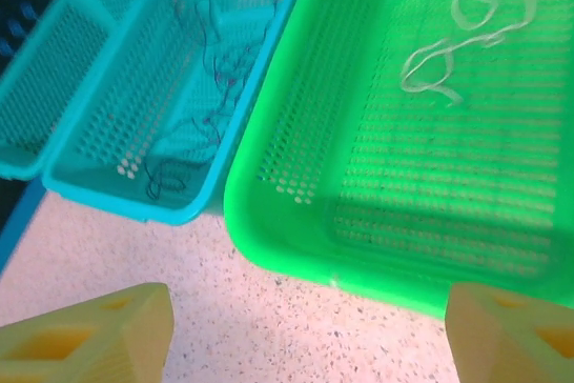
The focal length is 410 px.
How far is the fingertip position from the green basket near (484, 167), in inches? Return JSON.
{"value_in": 10.8}
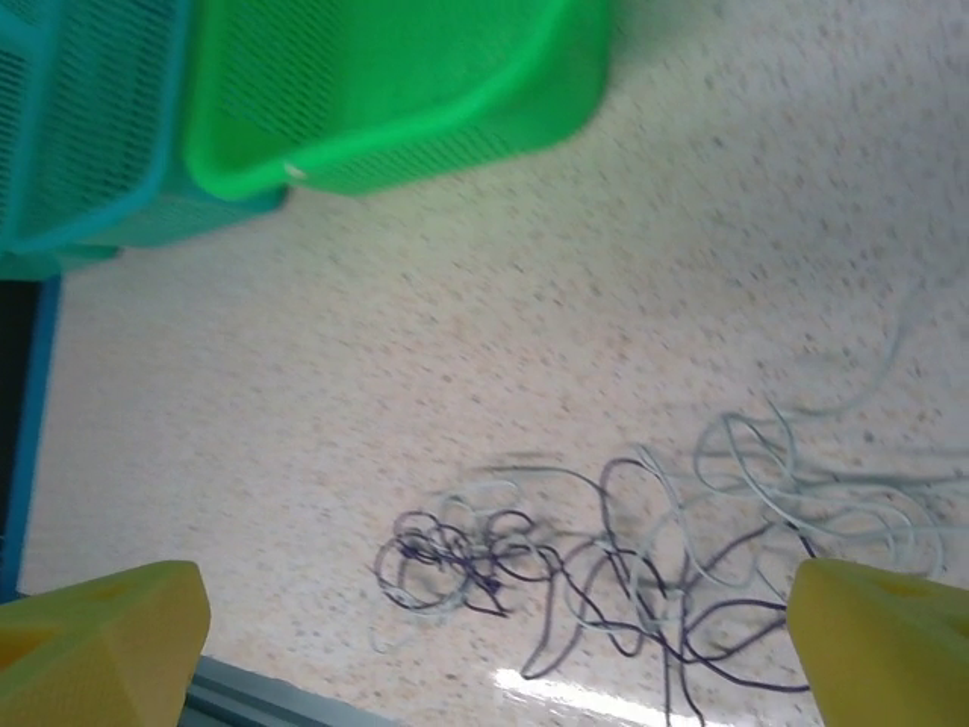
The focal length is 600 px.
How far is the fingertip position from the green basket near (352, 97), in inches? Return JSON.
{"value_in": 15.9}
